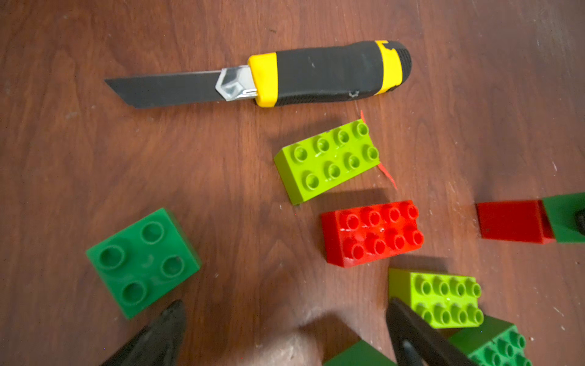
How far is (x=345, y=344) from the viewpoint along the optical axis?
0.425ft

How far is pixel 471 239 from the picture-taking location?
18.3 centimetres

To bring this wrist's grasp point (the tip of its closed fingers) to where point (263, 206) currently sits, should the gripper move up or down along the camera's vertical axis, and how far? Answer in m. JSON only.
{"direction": "up", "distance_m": 0.040}

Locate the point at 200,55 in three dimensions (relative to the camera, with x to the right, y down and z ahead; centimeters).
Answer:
(-5.5, -7.8, 12.9)

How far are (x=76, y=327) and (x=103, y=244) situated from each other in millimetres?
42

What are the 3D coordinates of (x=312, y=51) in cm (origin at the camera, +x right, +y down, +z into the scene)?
(1.6, -8.7, 13.8)

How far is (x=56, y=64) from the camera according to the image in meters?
0.10

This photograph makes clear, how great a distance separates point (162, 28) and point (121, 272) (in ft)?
0.42

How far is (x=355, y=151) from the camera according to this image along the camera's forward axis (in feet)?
0.43

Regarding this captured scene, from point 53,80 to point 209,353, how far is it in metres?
0.15

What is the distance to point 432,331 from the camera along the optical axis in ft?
0.23

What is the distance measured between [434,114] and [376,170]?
3.68 inches

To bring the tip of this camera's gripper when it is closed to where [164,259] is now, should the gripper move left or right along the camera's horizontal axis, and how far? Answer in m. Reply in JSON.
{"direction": "left", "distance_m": 0.052}

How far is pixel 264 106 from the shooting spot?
132 mm

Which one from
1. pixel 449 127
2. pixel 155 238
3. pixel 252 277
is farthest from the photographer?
pixel 449 127

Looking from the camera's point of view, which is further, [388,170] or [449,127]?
[449,127]

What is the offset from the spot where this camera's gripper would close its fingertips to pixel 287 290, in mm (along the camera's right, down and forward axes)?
(-1, 7, 28)

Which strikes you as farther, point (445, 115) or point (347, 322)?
point (445, 115)

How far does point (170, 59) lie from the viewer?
12.2 cm

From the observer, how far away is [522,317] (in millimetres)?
189

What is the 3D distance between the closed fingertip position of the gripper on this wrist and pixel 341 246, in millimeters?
43

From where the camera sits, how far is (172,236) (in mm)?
92

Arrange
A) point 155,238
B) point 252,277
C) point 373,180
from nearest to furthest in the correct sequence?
point 155,238, point 252,277, point 373,180

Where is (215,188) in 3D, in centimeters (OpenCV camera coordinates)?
(-4.2, 0.0, 11.9)

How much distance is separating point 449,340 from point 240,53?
0.25 meters

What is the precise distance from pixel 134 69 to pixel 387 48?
6.93 inches

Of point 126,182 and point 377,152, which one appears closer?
point 126,182
